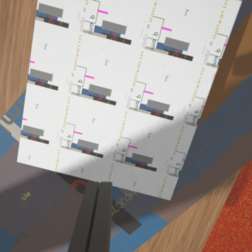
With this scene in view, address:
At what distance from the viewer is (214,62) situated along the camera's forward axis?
0.630 ft

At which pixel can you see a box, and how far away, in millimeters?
(121, 87), 201 millimeters

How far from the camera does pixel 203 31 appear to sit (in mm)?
186

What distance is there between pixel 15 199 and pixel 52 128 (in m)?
0.128

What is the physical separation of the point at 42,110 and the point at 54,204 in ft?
0.426

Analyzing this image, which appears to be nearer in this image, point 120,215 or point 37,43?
point 37,43

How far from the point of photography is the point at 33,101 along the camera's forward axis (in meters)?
0.208

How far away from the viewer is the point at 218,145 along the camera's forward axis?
25.3 cm

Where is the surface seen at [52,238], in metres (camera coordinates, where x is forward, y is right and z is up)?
(0.299, -0.093, -0.142)

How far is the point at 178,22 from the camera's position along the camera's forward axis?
0.606 feet

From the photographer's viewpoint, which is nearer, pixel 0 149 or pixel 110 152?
pixel 110 152

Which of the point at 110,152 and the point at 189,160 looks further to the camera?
the point at 189,160

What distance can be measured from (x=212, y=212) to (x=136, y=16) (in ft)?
0.743

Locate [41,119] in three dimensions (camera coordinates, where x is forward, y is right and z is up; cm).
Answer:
(21.3, -7.6, 0.6)

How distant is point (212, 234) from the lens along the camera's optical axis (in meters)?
1.269

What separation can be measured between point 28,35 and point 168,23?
5.32 inches

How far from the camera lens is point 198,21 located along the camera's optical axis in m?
0.184

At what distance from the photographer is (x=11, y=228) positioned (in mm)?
297
